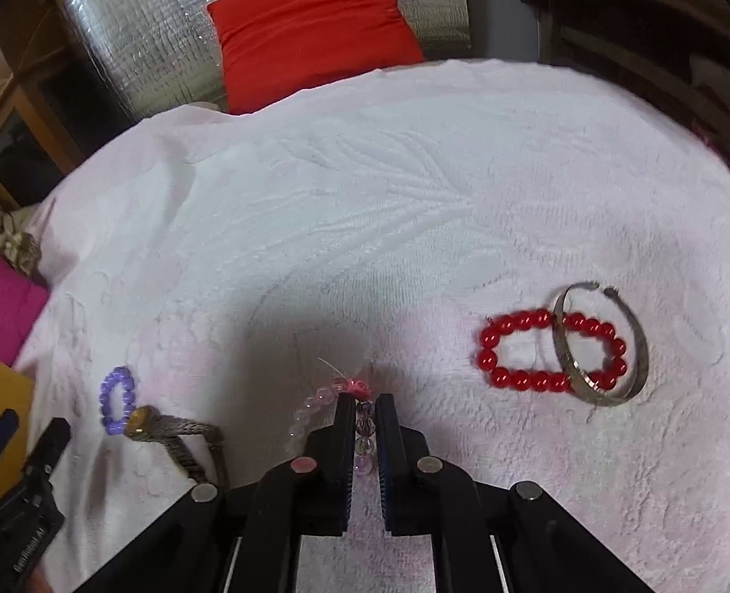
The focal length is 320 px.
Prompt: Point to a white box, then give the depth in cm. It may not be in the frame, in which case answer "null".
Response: null

Prompt: Need depth of the towel at column 355, row 201 from the camera. Reply in plain English. It may not be in the frame, in which case answer "null".
Response: The image puts the towel at column 355, row 201 at a depth of 19.4 centimetres.

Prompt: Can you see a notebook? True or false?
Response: false

